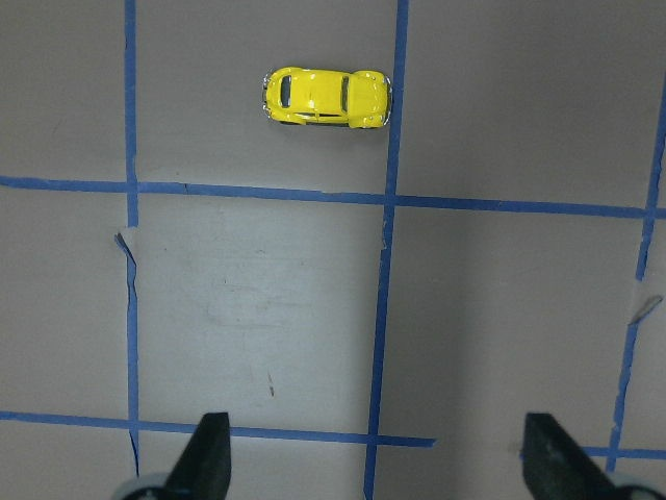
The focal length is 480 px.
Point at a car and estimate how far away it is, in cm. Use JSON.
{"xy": [302, 96], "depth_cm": 40.7}
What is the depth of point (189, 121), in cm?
44.4
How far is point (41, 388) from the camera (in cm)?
48.6
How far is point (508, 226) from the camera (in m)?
0.45
